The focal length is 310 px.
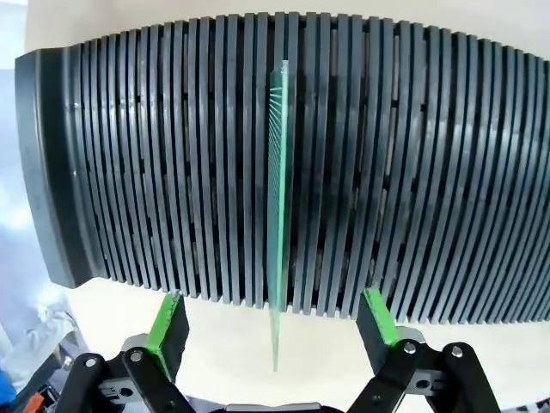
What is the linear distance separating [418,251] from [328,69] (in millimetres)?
115

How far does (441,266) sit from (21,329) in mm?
2369

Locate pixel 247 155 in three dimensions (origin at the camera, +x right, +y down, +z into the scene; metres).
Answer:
(-0.014, -0.030, 0.167)

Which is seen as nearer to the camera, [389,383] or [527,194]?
[389,383]

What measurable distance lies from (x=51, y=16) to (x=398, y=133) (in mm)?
274

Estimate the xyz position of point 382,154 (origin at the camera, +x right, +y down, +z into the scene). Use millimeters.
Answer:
(57, -30, 155)

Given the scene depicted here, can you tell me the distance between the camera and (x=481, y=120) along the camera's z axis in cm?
13.7

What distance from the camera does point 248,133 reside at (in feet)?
0.532

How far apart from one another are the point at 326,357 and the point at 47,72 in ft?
0.962

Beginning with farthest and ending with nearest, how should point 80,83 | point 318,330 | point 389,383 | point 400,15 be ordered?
point 318,330 > point 80,83 > point 400,15 > point 389,383

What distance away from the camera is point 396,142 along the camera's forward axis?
0.495ft

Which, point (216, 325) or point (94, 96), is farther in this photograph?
point (216, 325)

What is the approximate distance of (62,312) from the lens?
5.266ft

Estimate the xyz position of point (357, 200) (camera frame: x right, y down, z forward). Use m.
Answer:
(0.046, -0.006, 0.167)

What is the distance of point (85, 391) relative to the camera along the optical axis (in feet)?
0.248

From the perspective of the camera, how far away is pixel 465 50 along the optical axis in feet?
0.411

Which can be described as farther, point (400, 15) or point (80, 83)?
point (80, 83)

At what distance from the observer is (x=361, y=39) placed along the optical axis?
0.442 ft

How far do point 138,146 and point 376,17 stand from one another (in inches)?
6.05

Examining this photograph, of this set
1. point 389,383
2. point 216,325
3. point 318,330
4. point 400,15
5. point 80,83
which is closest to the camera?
point 389,383

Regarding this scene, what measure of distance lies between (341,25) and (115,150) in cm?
15.1

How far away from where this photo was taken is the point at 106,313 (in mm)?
268

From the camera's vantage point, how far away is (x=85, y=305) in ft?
0.896
